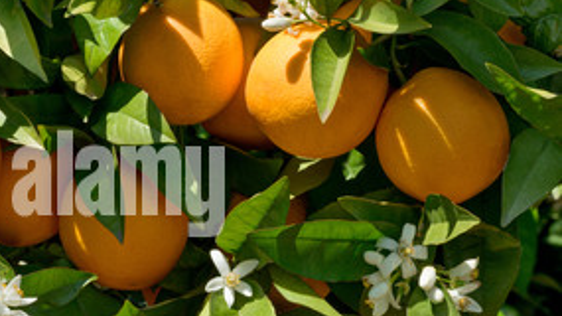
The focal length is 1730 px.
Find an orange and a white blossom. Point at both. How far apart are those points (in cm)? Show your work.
Orange: at (298, 97), depth ≈ 97.1 cm
White blossom: at (229, 277), depth ≈ 97.6 cm
Offset in the image plane ≈ 10.8 cm
Depth offset = 97.6 - 97.1 = 0.5 cm
Distance = √(offset in the image plane² + depth offset²) = √(10.8² + 0.5²) = 10.8 cm
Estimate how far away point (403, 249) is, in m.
0.973
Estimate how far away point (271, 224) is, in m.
0.974
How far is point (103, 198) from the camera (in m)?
0.996
